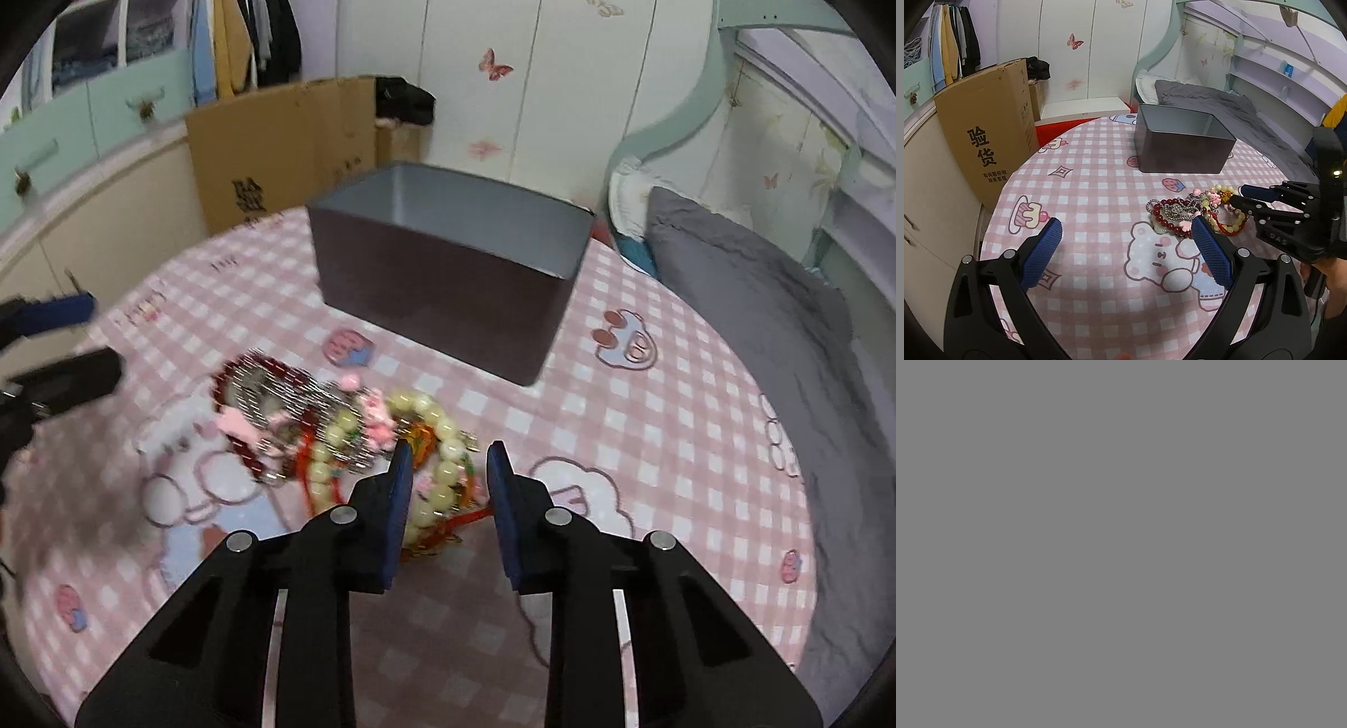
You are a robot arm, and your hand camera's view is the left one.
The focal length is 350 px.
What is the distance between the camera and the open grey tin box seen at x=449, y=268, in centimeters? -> It's 14.8 centimeters away.
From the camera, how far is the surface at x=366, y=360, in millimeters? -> Somewhere near 181 millimeters.
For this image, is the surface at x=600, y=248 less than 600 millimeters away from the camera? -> yes
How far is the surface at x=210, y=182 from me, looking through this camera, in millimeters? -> The depth is 696 millimeters.
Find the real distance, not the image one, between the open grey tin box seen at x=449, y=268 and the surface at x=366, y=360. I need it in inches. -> Best guess: 2.7 inches.
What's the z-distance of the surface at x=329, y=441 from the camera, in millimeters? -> 137 millimeters from the camera.
